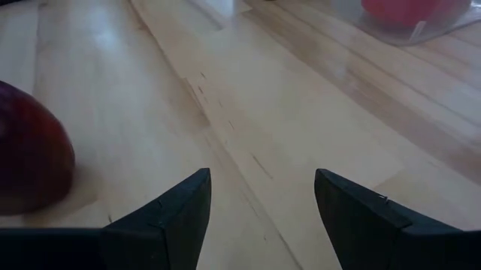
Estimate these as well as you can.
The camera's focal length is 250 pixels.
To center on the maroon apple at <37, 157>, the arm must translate left.
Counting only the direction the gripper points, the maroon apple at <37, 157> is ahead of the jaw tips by 2.8 centimetres.
